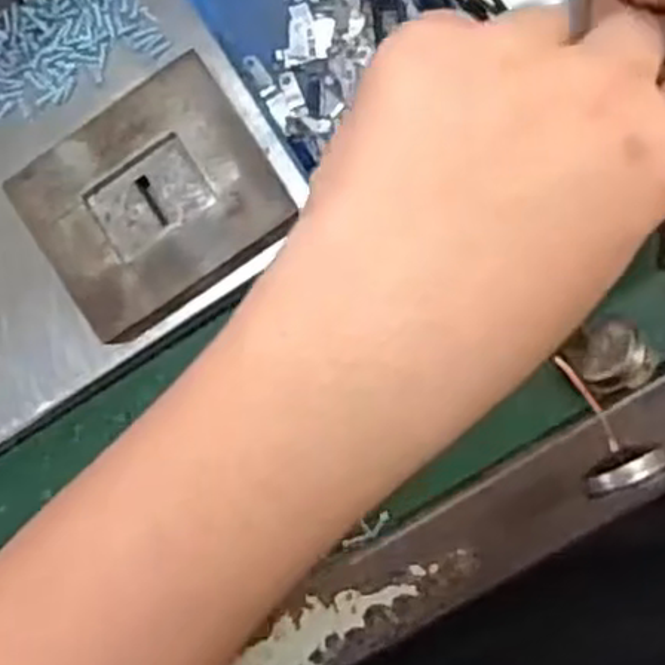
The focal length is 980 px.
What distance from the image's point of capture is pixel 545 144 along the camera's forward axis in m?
0.23

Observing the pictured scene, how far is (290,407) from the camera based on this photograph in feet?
0.72

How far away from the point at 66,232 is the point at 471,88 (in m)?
0.15

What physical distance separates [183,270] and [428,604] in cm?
15.3

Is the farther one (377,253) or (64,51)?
(64,51)

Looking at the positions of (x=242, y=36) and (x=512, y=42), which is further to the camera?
(x=242, y=36)

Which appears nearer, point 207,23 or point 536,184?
point 536,184

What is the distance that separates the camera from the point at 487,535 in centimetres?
35.6

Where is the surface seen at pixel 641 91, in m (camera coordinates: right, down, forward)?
(0.072, -0.056, 0.232)

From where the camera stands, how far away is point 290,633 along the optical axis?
362 mm

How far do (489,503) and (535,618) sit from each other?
65mm

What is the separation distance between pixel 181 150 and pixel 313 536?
0.490 feet

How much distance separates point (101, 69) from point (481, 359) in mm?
193

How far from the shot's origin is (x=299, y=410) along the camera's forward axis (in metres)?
0.22

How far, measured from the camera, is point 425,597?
35.9 cm

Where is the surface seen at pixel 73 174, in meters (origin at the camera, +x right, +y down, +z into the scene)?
(-0.085, -0.052, 0.320)

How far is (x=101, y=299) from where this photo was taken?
0.32m

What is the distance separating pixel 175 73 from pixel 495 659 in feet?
0.82

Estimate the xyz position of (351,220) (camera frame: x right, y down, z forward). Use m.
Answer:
(0.004, -0.025, 0.224)

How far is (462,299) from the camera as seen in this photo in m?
0.22

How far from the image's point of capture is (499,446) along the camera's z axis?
1.169 ft
